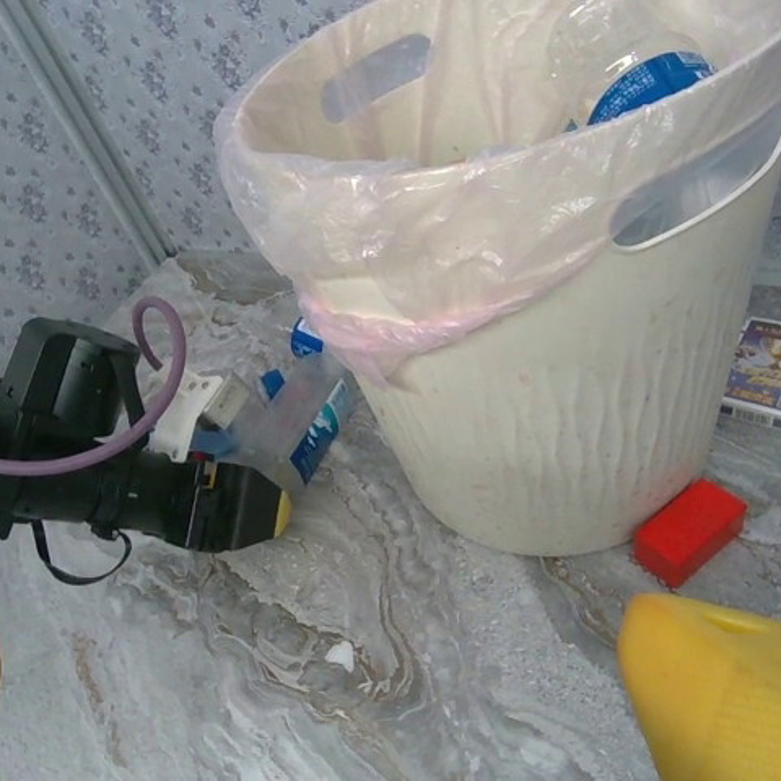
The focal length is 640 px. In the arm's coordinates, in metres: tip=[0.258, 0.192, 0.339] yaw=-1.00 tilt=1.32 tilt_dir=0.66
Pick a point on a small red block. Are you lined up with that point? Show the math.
Small red block: at (690, 527)
Going straight down, the gripper lands: below the image
Offset right in the image ≈ 0.141 m
Offset up in the image ≈ 0.181 m
Image right, in the arm's axes = (cos(yaw), sin(yaw)) = (cos(-1.00), sin(-1.00)) = (0.540, -0.841)
Image up, in the arm's axes = (-sin(yaw), cos(yaw)) = (0.841, 0.540)
Move = offset right * image right + offset up * image up = 0.141 * (0.540, -0.841) + 0.181 * (0.841, 0.540) = (0.228, -0.021) m
Target = tip + move = (0.258, 0.192) + (0.228, -0.021) = (0.486, 0.171) m
Distance to move = sqrt(0.228^2 + (-0.021)^2) = 0.229 m
Lined up (within 0.02 m)? 0.229 >= 0.02, so no
